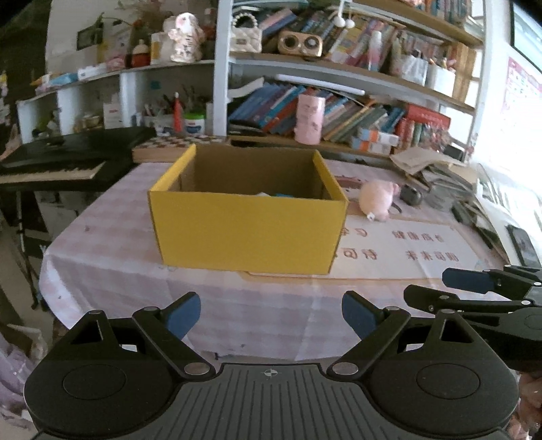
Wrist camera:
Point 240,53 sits 63.9 cm from the camera.
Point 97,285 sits 34.4 cm from the camera.
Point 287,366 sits 6.1 cm from the camera.
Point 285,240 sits 31.3 cm from the camera.
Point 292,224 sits 29.9 cm from the camera.
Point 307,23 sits 61.8 cm from the camera.
